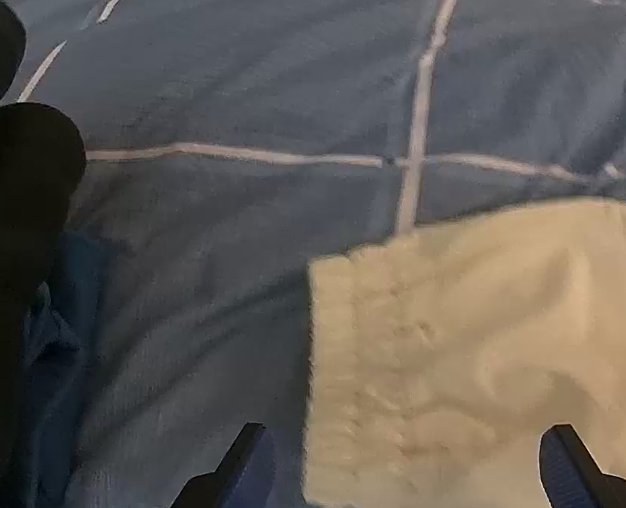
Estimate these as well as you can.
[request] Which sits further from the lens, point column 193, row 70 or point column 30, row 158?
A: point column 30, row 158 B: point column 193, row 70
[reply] B
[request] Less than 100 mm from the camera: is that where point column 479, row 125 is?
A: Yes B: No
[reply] B
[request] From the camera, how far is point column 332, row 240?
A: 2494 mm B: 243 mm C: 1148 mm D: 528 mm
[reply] B
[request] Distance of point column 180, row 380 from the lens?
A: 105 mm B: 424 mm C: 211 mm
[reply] C
